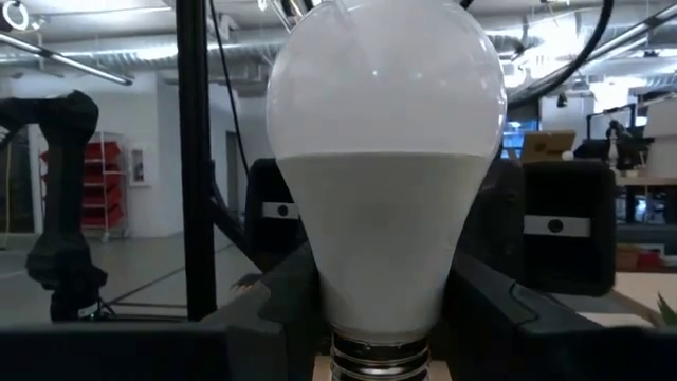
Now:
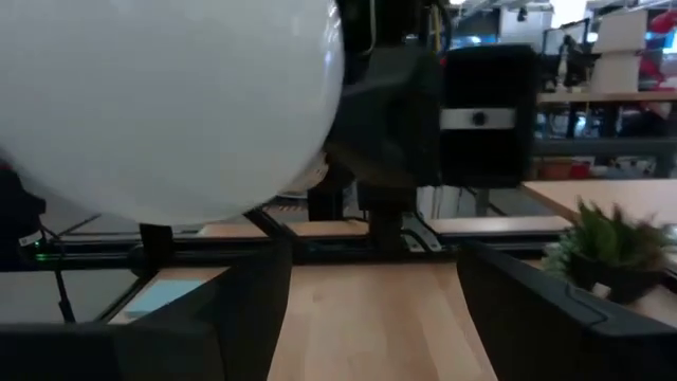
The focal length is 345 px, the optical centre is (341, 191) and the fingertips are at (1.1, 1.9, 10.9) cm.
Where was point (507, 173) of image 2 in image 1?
[589, 280]
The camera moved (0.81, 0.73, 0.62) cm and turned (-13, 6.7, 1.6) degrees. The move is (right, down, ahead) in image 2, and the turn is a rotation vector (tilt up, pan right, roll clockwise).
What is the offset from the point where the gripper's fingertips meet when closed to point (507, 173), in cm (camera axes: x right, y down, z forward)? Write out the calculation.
Same point in image 1: (589, 280)
Lens distortion: small, but there's too little parallax to triangulate reliably
Estimated depth: about 15.2 cm
Right of the camera = (x - centre x) * depth / focal length = (507 - 341) * 15.2 / 345 = 7.3 cm
Down from the camera = (y - centre y) * depth / focal length = (173 - 191) * 15.2 / 345 = -0.8 cm
From the fingertips = (right, down, depth) - fingertips = (7.3, -0.8, 15.2) - (1.1, 1.9, 10.9) = (6.2, -2.7, 4.3) cm
Between the fingers? no
